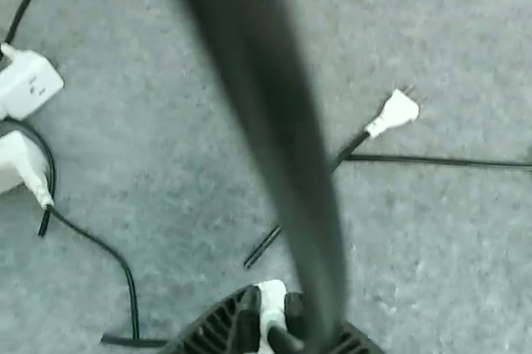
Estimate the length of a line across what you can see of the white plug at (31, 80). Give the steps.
Real size ~ 4.8 cm
Endpoints: (31, 51), (31, 113)
Size in the image = 113 - 51 = 62 px
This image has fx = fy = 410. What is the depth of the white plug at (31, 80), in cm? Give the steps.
Depth = focal length * real size / size in the image = 410 * 4.8 / 62 = 31.7 cm
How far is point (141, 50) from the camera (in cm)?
35.0
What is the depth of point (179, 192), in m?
0.30
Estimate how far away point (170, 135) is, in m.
0.32
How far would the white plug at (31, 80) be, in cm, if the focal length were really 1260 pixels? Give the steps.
Depth = focal length * real size / size in the image = 1260 * 4.8 / 62 = 97.5 cm
